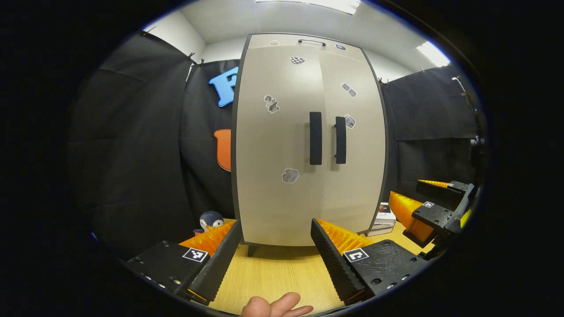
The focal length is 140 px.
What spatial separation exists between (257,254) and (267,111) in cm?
60.6

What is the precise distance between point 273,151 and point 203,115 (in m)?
0.74

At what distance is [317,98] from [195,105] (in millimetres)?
852

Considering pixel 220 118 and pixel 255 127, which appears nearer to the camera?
pixel 255 127

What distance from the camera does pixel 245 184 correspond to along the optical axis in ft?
1.21

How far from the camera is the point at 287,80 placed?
0.32 metres

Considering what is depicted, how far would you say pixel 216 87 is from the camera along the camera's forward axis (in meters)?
0.81

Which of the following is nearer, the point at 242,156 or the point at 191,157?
the point at 242,156

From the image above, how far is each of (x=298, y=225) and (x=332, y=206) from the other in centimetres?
11.2

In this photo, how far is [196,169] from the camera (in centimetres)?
79.6

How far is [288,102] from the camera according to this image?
32.9 centimetres

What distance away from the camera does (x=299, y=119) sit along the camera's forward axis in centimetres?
33.1

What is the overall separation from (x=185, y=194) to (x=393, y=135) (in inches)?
68.27

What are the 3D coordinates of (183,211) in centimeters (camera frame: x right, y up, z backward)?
(-64.1, -36.9, -70.8)

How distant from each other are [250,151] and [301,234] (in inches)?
12.17

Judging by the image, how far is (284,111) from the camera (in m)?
0.33

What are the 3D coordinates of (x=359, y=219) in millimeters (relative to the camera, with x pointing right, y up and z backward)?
(271, -224, -391)

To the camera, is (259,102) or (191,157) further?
(191,157)

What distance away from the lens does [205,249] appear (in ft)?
0.25

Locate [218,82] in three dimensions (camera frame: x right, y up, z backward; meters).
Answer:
(-0.455, 0.655, -0.802)

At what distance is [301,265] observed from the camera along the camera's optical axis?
1.299ft
